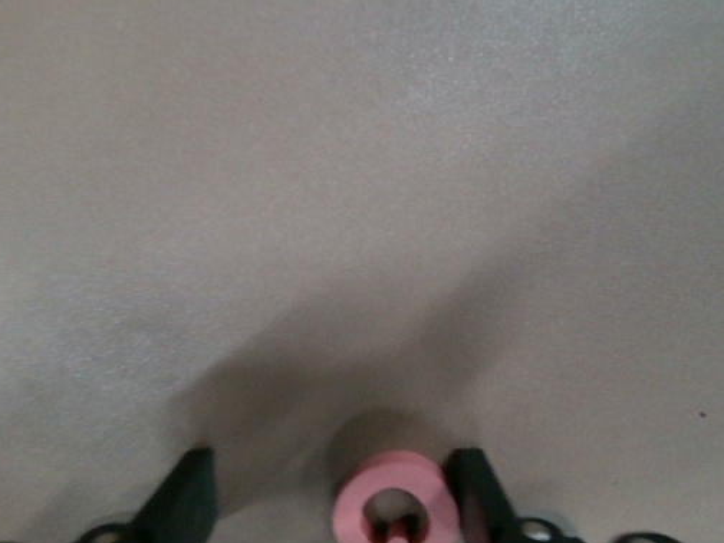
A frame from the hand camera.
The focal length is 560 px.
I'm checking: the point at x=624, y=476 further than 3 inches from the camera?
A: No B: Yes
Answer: B
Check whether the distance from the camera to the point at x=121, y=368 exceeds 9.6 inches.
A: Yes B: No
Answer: B
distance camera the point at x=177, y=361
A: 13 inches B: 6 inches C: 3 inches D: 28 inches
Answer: B
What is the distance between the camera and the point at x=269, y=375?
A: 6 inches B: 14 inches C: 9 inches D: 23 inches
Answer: A
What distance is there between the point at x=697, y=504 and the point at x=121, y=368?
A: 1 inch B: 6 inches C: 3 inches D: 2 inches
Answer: B
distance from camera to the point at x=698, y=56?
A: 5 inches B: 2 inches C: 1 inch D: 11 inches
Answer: A
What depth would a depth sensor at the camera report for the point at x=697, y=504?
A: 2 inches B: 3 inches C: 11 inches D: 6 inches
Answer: D
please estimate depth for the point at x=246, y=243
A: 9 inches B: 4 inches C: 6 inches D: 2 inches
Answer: C
